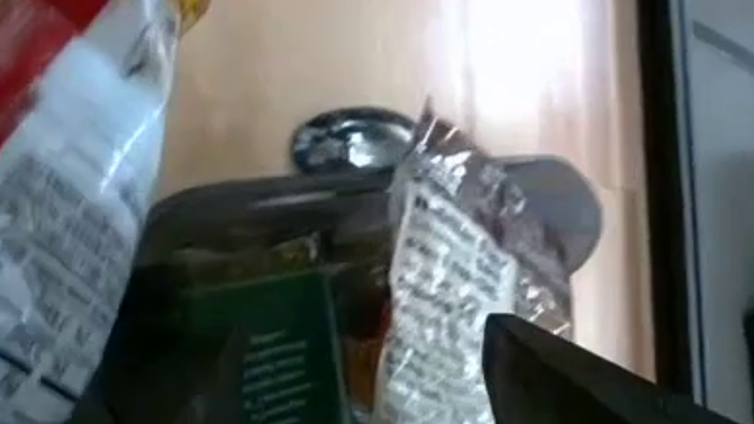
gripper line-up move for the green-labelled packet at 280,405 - 19 millimeters left and 31 millimeters down
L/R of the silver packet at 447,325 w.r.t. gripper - right
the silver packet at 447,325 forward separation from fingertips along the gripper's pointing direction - 16 millimeters
